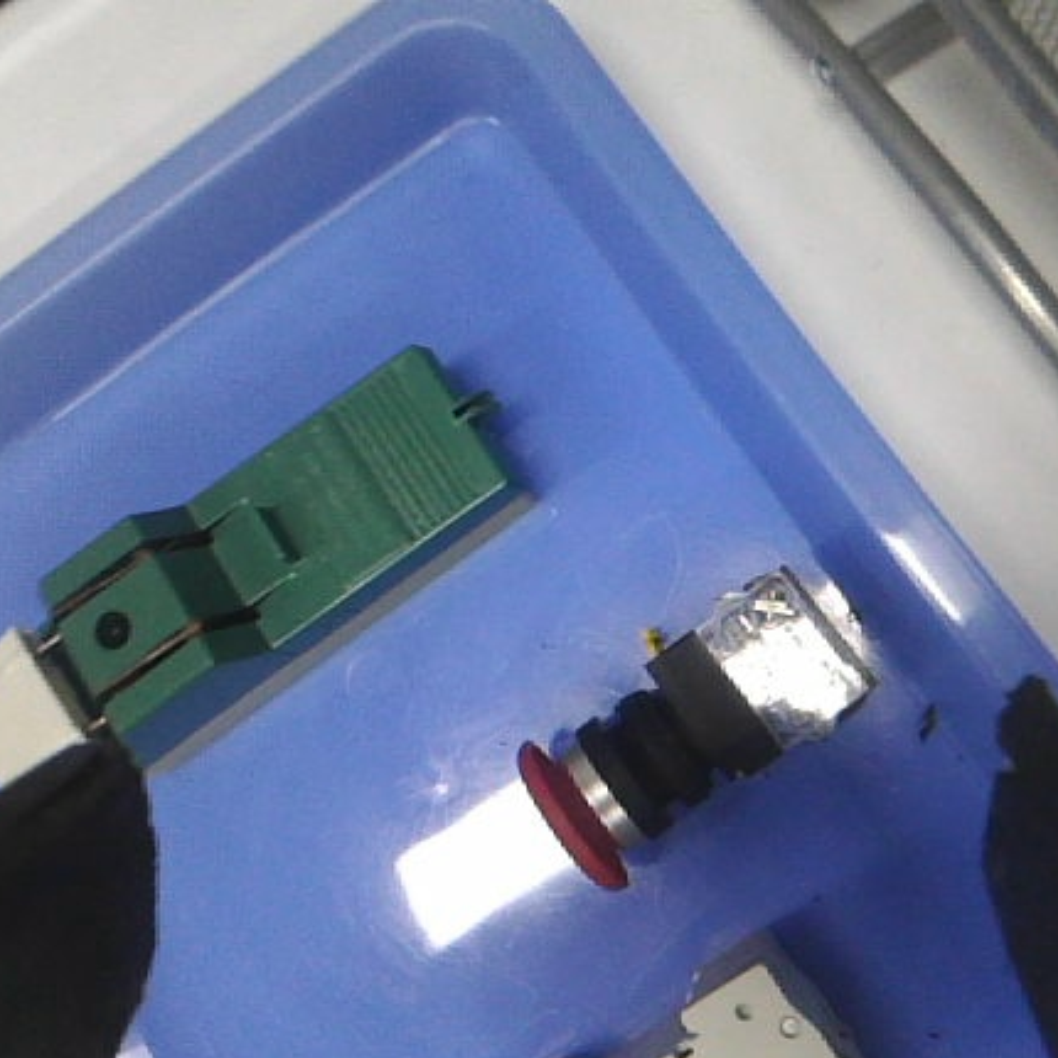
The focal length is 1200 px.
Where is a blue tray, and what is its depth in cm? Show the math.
Pixel: (380, 946)
Edges: (131, 1045), (894, 460)
Apparent size = sqrt((894 - 131)^2 + (1045 - 460)^2) = 961 px
True size ≈ 23.4 cm
Depth = focal length * true size / apparent size = 1200 * 23.4 / 961 = 29.2 cm
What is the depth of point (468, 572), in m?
0.303
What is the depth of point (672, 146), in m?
0.314
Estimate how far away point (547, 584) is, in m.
0.299
